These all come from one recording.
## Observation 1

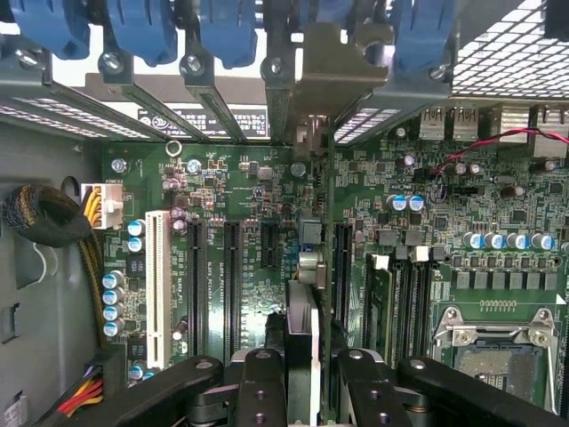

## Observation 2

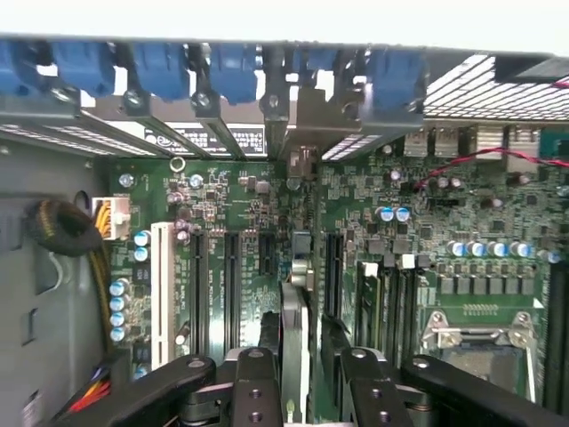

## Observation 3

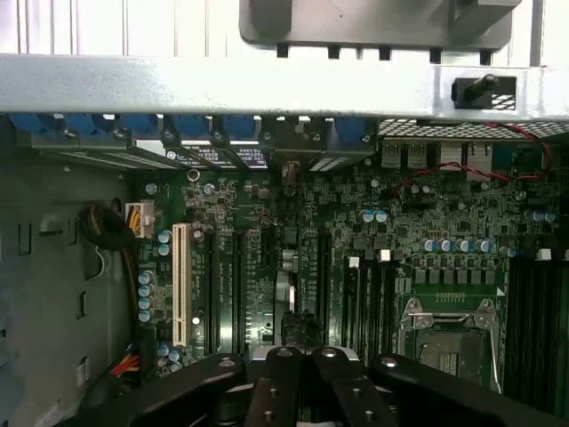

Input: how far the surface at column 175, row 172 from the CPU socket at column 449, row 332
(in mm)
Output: 235 mm.
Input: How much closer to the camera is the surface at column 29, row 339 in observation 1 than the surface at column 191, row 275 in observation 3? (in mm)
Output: 104 mm.
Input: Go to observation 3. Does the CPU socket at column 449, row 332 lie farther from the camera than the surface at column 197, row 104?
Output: Yep.
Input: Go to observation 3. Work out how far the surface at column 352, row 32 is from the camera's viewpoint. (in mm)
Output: 266 mm.
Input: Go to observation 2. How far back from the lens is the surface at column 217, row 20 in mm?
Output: 61 mm.
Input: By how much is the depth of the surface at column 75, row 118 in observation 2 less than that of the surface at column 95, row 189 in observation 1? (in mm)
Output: 69 mm.
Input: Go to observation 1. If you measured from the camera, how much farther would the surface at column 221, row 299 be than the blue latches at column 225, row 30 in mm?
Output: 127 mm.
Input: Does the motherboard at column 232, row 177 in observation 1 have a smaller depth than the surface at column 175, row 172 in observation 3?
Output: Yep.
